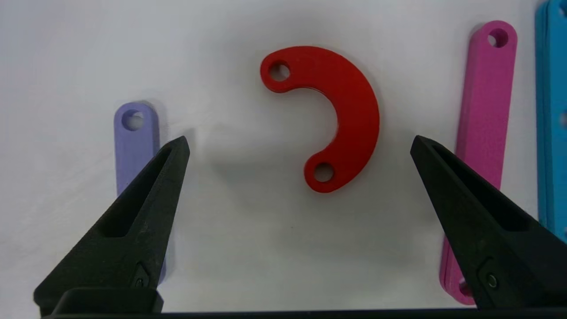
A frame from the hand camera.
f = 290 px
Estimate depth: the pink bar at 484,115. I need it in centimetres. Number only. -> 13.3
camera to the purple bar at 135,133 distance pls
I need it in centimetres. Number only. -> 13.1
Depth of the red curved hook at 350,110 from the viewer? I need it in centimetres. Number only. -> 13.2
